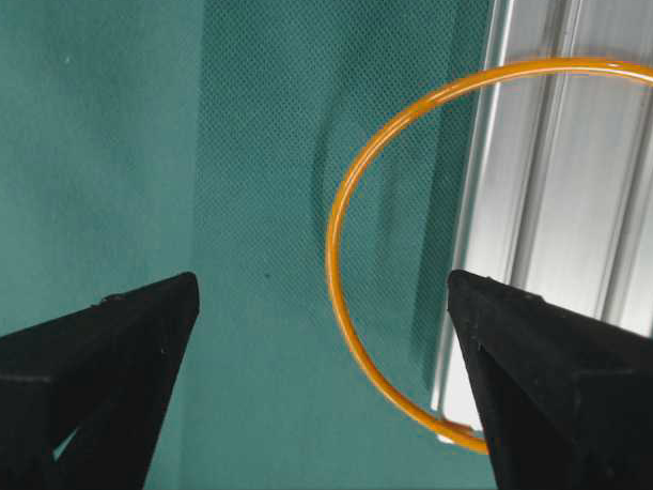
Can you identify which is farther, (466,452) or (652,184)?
(466,452)

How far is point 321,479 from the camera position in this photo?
0.283 m

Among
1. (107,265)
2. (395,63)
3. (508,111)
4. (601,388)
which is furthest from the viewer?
(107,265)

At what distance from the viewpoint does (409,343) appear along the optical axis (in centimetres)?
26.0

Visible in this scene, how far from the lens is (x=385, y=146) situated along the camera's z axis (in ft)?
0.773

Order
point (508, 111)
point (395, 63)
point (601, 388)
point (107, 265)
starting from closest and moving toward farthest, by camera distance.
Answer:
point (601, 388) < point (508, 111) < point (395, 63) < point (107, 265)

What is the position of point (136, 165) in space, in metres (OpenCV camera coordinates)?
(-0.066, -0.027, 0.240)

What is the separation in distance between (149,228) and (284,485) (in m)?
0.121

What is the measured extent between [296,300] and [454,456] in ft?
0.300

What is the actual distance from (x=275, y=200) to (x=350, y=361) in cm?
7.0

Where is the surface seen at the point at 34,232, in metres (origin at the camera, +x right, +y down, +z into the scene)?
(-0.104, -0.004, 0.249)

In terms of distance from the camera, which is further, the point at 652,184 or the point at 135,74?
the point at 135,74

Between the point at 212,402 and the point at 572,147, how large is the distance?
16.4 centimetres

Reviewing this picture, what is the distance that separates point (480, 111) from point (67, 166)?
140 mm

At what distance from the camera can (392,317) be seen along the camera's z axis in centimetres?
25.7

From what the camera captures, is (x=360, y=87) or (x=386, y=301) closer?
(x=360, y=87)

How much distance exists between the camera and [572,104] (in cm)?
19.8

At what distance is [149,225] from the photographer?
0.247 m

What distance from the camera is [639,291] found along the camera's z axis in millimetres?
214

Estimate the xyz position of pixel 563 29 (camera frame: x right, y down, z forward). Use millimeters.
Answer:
(65, -59, 192)

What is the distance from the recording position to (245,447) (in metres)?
0.280

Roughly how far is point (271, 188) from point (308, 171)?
0.014 meters

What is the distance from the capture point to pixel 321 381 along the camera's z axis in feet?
0.880
